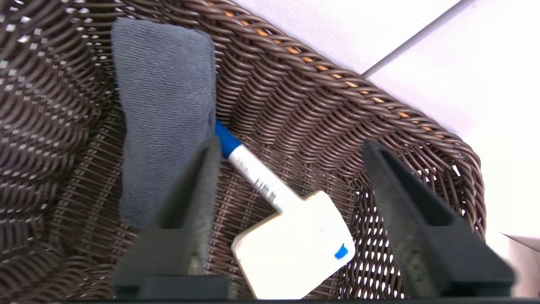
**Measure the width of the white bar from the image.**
The white bar: about 9.0 cm.

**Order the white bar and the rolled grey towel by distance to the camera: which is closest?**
Should be the rolled grey towel.

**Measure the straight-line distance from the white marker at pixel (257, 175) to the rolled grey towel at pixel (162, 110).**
Approximately 9.1 cm.

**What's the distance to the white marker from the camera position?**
Its depth is about 21.3 cm.

